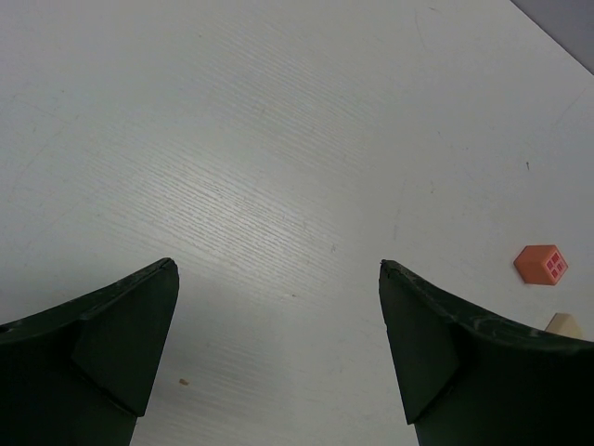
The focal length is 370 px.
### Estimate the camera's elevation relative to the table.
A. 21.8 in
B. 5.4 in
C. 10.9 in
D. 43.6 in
C

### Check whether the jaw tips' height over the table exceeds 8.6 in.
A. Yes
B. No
B

